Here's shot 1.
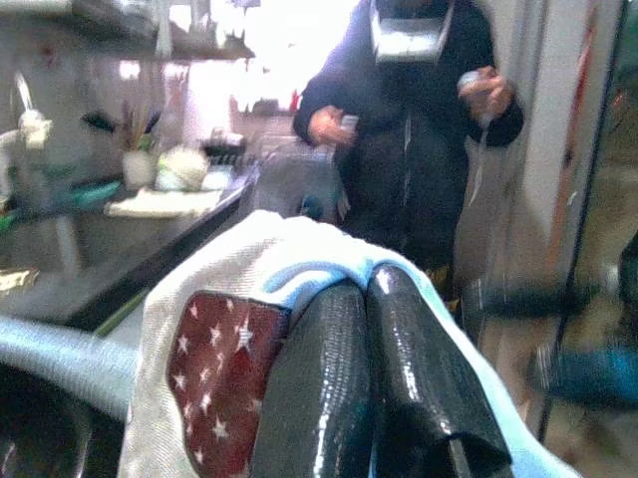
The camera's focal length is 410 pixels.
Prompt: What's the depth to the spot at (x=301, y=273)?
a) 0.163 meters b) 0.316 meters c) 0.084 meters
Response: c) 0.084 meters

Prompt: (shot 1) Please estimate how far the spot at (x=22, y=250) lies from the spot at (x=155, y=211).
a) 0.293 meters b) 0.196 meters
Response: a) 0.293 meters

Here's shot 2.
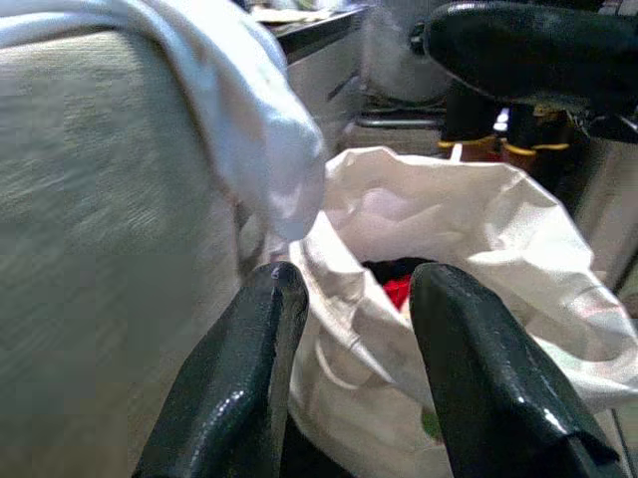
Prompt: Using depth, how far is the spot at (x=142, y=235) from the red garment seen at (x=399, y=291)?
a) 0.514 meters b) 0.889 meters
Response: a) 0.514 meters

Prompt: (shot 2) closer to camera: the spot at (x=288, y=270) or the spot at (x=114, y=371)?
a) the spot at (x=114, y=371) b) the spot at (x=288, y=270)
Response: b) the spot at (x=288, y=270)

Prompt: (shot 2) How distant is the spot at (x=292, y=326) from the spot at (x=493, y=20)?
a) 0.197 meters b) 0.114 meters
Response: b) 0.114 meters

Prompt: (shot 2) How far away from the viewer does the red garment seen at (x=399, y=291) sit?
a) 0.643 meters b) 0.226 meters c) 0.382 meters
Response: a) 0.643 meters

